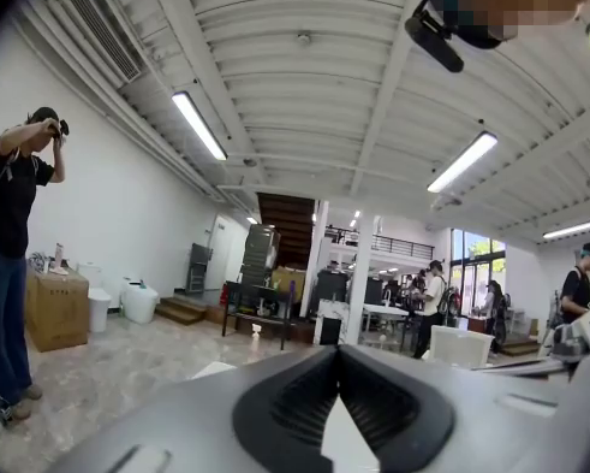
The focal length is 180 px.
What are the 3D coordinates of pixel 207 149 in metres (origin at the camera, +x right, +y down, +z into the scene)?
(-1.500, -1.454, 2.898)

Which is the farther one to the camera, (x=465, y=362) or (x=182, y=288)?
(x=182, y=288)

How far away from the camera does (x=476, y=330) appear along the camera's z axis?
214.2 centimetres

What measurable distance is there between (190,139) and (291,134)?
1.671m

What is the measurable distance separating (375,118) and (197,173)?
301.8 centimetres

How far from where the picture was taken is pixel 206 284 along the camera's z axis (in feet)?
14.821

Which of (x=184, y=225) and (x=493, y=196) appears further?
(x=184, y=225)

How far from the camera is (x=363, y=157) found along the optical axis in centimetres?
211.3

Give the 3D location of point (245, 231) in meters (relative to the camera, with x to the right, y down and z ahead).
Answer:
(-1.450, -0.152, 5.389)

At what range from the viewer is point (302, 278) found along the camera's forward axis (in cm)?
314.5

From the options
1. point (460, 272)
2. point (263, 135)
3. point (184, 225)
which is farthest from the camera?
point (460, 272)

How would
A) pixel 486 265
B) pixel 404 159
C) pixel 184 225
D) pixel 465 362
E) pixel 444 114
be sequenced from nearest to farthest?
pixel 465 362 → pixel 444 114 → pixel 404 159 → pixel 184 225 → pixel 486 265

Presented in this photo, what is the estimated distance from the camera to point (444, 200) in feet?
8.395

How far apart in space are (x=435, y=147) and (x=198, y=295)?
496.9 centimetres

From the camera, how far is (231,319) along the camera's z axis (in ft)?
9.624

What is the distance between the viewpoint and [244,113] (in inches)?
81.98

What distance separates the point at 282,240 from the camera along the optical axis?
15.316 ft

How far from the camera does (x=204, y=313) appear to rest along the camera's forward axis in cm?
301.8

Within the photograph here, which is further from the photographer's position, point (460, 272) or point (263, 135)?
point (460, 272)

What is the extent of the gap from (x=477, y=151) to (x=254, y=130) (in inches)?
104.44

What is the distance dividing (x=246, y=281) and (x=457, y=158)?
3.637 m

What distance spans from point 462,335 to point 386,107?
1.983 meters

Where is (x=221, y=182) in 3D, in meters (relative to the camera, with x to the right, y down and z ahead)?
(-1.629, -1.197, 3.962)
